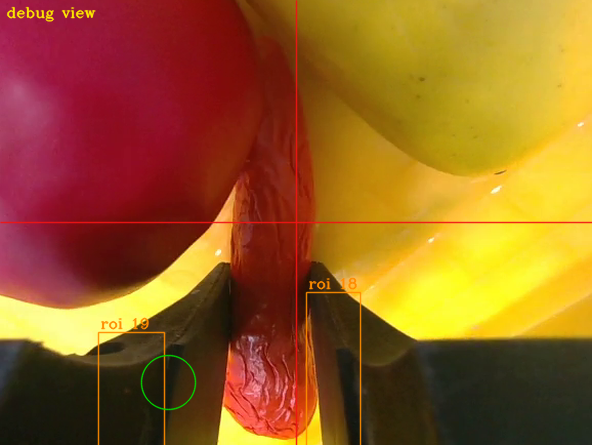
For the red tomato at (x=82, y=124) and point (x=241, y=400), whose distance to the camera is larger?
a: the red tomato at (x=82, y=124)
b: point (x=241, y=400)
b

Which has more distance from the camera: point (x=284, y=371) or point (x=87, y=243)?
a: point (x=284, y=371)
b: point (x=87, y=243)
a

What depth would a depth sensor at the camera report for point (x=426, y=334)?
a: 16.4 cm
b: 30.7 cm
a

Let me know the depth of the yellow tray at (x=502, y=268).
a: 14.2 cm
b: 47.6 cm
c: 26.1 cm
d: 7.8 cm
a

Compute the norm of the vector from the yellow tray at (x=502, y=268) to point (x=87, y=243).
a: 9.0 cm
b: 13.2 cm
b

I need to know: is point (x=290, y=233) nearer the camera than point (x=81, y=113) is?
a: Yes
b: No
b

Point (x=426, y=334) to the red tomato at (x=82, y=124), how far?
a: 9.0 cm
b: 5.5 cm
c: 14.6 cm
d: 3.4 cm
c

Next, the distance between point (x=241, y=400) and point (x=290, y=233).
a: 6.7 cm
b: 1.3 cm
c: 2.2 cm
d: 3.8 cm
a

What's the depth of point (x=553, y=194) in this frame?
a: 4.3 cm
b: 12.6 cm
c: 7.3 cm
b

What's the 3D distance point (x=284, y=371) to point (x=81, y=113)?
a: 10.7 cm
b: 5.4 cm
a

